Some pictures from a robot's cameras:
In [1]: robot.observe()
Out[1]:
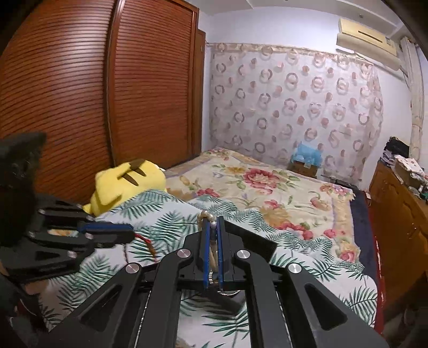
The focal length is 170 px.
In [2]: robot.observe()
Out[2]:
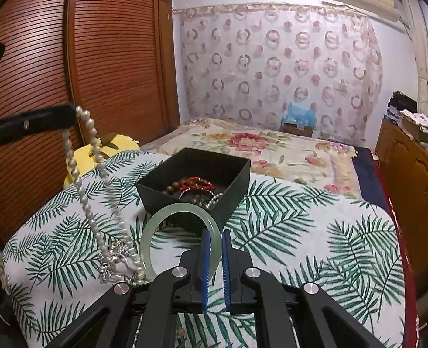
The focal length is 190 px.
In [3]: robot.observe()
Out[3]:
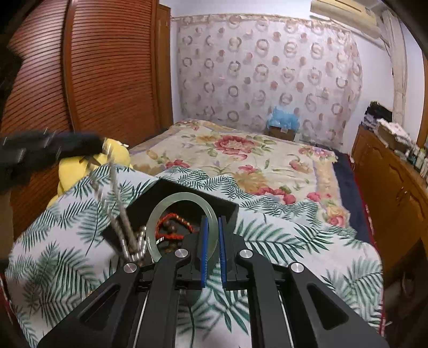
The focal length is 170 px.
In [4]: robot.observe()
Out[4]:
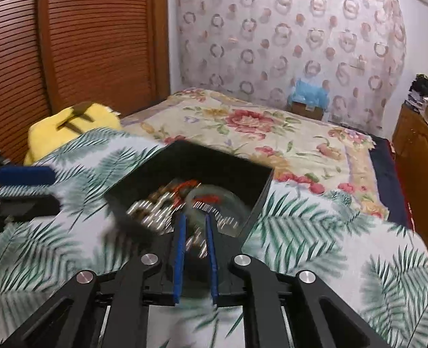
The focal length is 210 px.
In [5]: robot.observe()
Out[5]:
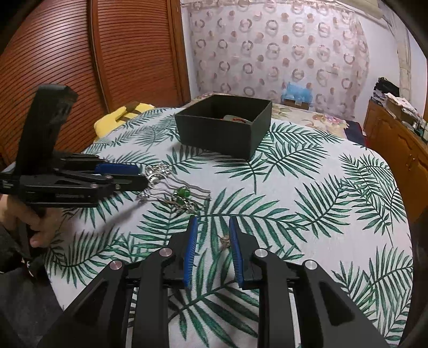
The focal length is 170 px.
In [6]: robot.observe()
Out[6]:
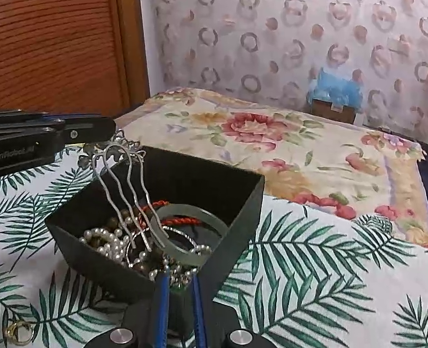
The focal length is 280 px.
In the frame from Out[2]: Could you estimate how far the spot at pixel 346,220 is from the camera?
23 centimetres

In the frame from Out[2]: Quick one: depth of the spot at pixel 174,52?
193 centimetres

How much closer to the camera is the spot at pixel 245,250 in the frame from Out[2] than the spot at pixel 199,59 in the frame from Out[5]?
161 centimetres

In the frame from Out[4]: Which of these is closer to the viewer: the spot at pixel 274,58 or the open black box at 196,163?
the open black box at 196,163

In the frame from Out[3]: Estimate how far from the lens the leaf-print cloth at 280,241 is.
21 centimetres

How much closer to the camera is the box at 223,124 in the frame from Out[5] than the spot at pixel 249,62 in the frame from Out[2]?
155 centimetres

